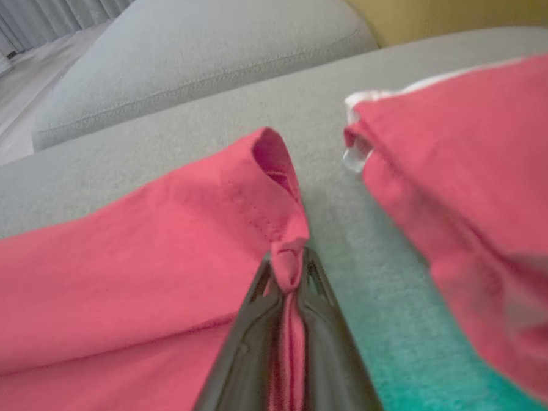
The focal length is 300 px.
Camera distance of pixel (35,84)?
204.1 cm
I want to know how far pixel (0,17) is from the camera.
292.2 cm
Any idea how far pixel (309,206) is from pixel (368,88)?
11.8 cm
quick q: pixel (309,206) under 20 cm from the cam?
yes
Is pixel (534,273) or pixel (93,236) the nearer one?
pixel (534,273)
